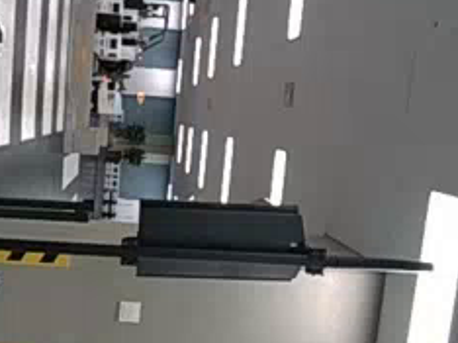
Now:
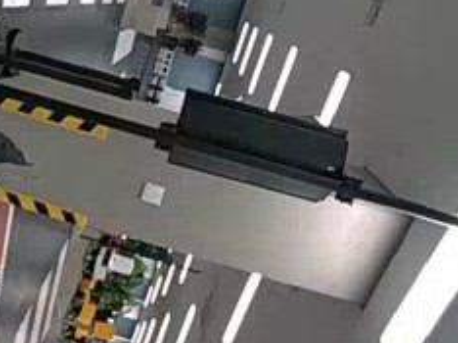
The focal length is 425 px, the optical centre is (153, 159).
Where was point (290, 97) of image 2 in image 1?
[238, 184]
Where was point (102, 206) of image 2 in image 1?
[81, 338]
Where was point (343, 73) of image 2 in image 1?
[279, 151]
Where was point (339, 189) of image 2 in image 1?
[307, 262]
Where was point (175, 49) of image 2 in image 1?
[120, 162]
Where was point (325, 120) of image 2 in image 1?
[275, 199]
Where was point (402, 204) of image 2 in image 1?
[369, 263]
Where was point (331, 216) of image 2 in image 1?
[309, 292]
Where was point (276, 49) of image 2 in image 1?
[214, 143]
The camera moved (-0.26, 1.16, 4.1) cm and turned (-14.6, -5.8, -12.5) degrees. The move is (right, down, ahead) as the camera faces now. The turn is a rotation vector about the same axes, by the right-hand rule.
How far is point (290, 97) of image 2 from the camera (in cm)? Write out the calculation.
Match in image 1: (238, 184)
Lens distortion: small
Corrected for the turn = (238, 184) rotated by (14.6, 5.8, 12.5) degrees = (289, 98)
Parallax in x = 289 - 290 = -1 px, too small to triangulate
Estimated depth ≈ 589.6 cm
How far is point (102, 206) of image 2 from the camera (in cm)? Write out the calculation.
Match in image 1: (81, 338)
Lens distortion: small
Corrected for the turn = (81, 338) rotated by (14.6, 5.8, 12.5) degrees = (105, 206)
Parallax in x = 105 - 102 = 3 px, too small to triangulate
Estimated depth ≈ 266.2 cm
